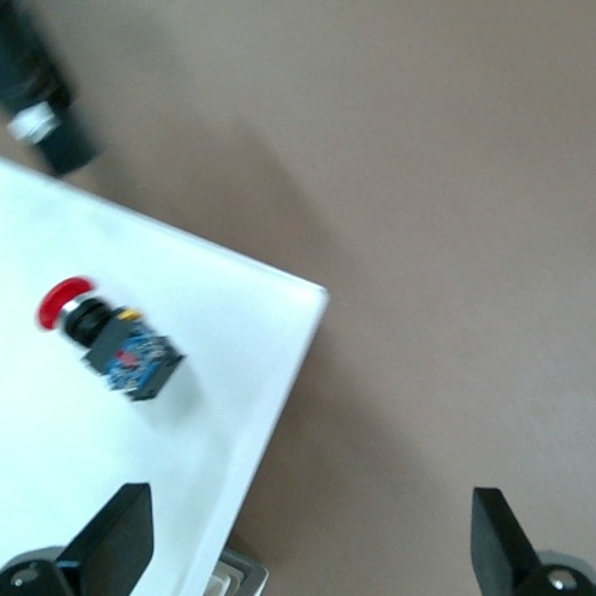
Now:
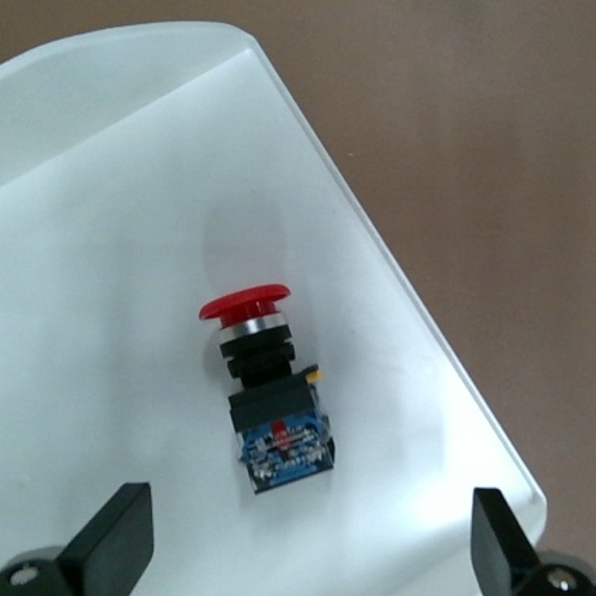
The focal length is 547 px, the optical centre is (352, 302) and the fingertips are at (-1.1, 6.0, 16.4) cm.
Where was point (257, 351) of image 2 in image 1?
[79, 321]
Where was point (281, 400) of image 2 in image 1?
[110, 338]
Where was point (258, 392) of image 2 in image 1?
[96, 343]
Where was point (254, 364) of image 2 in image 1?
[82, 329]
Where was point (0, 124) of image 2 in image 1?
out of view
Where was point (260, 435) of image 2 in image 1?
[114, 366]
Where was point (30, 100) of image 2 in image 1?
out of view
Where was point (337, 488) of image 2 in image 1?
[198, 372]
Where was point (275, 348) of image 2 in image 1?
[90, 312]
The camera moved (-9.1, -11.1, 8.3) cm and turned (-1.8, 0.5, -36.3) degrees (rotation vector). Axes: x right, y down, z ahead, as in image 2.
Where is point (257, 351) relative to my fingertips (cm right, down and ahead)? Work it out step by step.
In image 1: (79, 321)
Lens distortion: small
Corrected for the turn = (79, 321) rotated by (1.8, -0.5, 36.3) degrees = (120, 137)
Shift in y = 137 - 351 = -214 px
Pixels from centre = 137 - 302 = -165 px
Depth = (focal length * move down - pixels from centre * move ahead) / shift = (547 * (-11.1) - (-165) * 8.3) / (-214) = (-6071.7 - (-1369.5)) / (-214) = -4702.2 / (-214) = 22.0 cm
Right of the camera = (x - centre x) * depth / focal length = (257 - 352) * 22.0 / 547 = -3.8 cm
Down from the camera = (y - centre y) * depth / focal length = (351 - 302) * 22.0 / 547 = 2.0 cm
Offset = (right, down, depth) - fingertips = (-3.8, 2.0, 22.0) - (-1.1, 6.0, 16.4) = (-2.7, -4.0, 5.6) cm
Would closing now pinch that exact spot? no
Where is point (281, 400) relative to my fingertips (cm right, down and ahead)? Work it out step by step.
In image 1: (110, 338)
Lens distortion: small
Corrected for the turn = (110, 338) rotated by (1.8, -0.5, 36.3) degrees = (135, 169)
Shift in y = 169 - 400 = -231 px
Pixels from centre = 169 - 302 = -133 px
Depth = (focal length * move down - pixels from centre * move ahead) / shift = (547 * (-11.1) - (-133) * 8.3) / (-231) = (-6071.7 - (-1103.9)) / (-231) = -4967.8 / (-231) = 21.5 cm
Right of the camera = (x - centre x) * depth / focal length = (281 - 352) * 21.5 / 547 = -2.8 cm
Down from the camera = (y - centre y) * depth / focal length = (400 - 302) * 21.5 / 547 = 3.9 cm
Offset = (right, down, depth) - fingertips = (-2.8, 3.9, 21.5) - (-1.1, 6.0, 16.4) = (-1.7, -2.1, 5.1) cm
Would closing now pinch that exact spot? no
